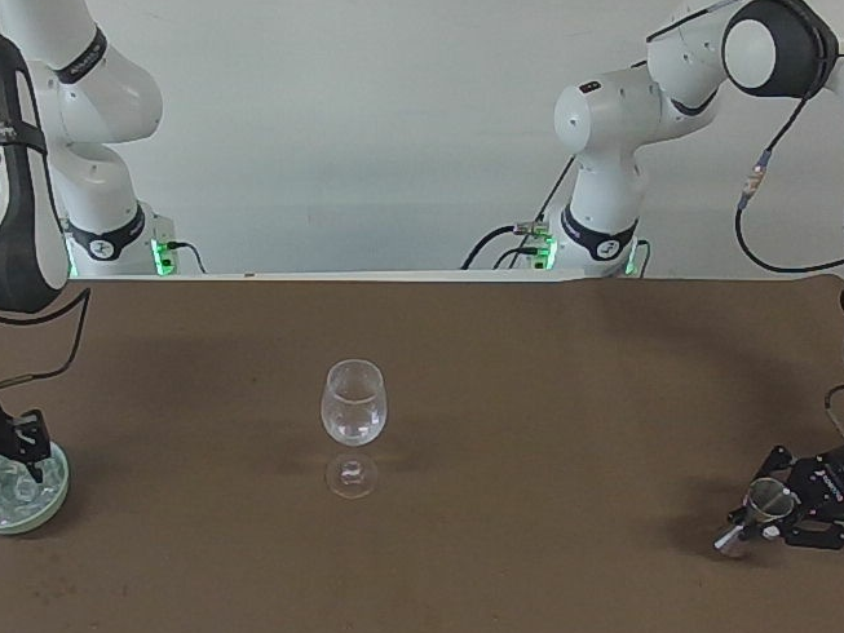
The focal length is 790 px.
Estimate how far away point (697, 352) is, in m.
1.171
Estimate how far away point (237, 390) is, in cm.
111.7
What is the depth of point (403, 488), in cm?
102.8
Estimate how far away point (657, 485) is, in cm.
103.4
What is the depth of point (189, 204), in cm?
186.6
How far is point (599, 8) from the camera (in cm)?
153.5
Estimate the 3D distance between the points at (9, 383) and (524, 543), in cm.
73.7
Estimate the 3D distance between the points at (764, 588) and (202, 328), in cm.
83.0
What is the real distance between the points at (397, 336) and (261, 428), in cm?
25.7
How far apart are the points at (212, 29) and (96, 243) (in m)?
0.568
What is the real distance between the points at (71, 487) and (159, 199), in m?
1.056
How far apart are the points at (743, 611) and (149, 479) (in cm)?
74.5
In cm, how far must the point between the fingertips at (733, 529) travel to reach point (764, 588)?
9.4
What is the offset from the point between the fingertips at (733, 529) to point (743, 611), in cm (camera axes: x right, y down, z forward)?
1.6, 9.8, 0.9
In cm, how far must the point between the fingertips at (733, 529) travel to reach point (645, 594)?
12.6
